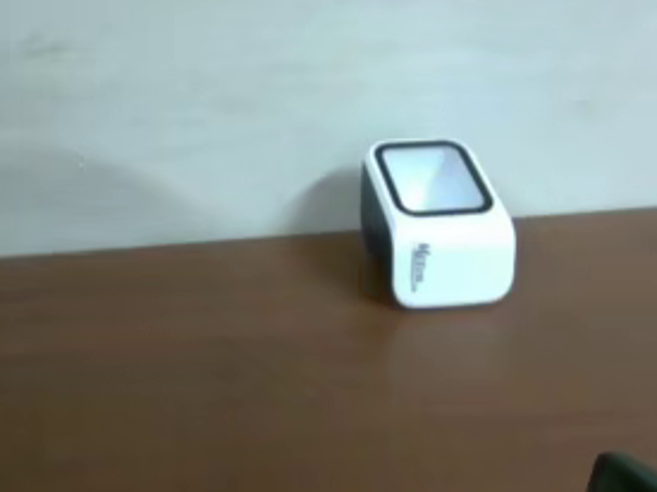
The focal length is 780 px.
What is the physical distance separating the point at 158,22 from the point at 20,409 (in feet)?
1.00

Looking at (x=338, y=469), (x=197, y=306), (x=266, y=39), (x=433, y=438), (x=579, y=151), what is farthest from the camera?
(x=579, y=151)

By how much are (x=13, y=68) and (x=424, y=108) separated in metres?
0.34

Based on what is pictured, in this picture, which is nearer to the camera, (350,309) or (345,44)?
(350,309)

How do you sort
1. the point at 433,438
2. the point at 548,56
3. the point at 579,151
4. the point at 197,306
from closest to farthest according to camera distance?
1. the point at 433,438
2. the point at 197,306
3. the point at 548,56
4. the point at 579,151

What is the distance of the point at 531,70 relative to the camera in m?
0.68

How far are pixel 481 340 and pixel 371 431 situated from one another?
0.13 metres

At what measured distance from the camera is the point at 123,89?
59.0 centimetres

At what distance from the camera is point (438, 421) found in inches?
18.44

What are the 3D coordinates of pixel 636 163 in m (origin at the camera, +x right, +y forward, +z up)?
(0.272, 0.745, 0.075)

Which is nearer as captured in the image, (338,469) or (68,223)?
(338,469)

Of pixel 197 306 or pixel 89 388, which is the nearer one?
pixel 89 388

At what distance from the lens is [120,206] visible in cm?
62.8

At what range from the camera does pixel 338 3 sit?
1.999 ft

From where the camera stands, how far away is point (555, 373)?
519mm

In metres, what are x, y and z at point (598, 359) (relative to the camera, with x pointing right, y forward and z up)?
(0.171, 0.536, -0.073)

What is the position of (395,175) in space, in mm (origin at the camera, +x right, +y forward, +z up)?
(48, 602, 54)

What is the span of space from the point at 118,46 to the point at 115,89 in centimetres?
3.3

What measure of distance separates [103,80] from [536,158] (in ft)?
1.25

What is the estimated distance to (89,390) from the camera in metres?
0.47

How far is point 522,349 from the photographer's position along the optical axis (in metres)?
0.54

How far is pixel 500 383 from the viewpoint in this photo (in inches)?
19.96

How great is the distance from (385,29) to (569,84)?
17.4cm
